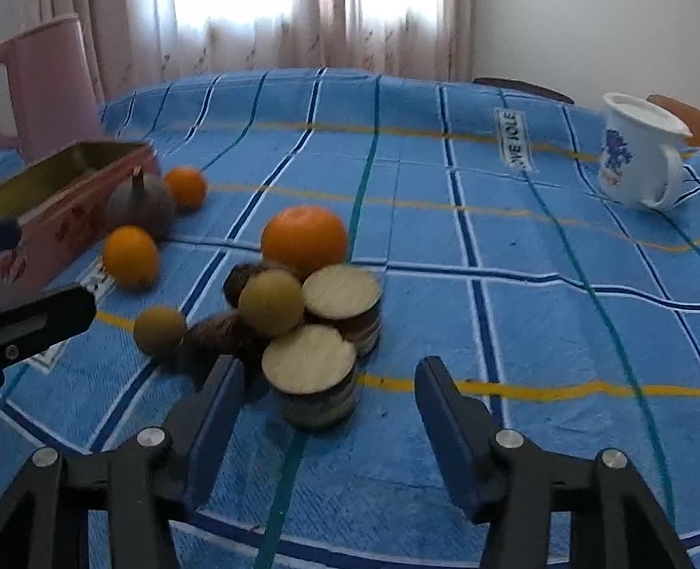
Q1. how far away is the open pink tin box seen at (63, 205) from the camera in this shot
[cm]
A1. 20.4 cm

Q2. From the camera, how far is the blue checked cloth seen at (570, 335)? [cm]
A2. 16.9 cm

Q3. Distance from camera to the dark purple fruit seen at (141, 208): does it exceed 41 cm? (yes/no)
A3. no

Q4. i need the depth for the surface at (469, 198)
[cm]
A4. 28.6 cm

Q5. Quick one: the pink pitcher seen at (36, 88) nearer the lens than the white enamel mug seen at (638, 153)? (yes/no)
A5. no

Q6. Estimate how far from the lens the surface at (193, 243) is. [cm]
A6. 23.7 cm

